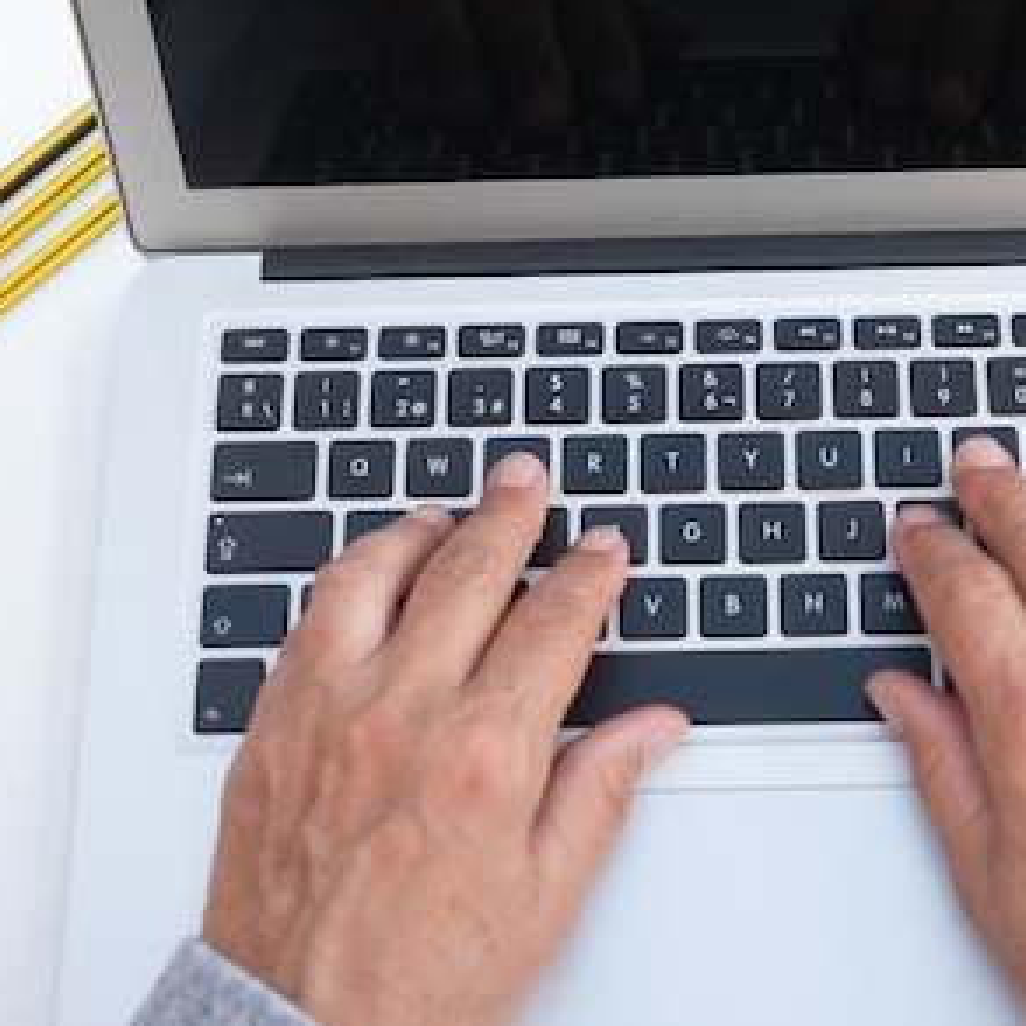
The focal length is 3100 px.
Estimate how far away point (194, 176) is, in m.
0.77
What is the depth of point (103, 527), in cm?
76.3
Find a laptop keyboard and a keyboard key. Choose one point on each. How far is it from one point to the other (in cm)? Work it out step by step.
Laptop keyboard: pixel (768, 474), depth ≈ 75.9 cm
Keyboard key: pixel (744, 684), depth ≈ 74.2 cm
Difference in the image plane ≈ 5.0 cm
Depth difference = 75.9 - 74.2 = 1.7 cm
Distance = sqrt(difference in the image plane^2 + depth difference^2) = sqrt(5.0^2 + 1.7^2) = 5.3 cm
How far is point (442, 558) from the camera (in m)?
0.75
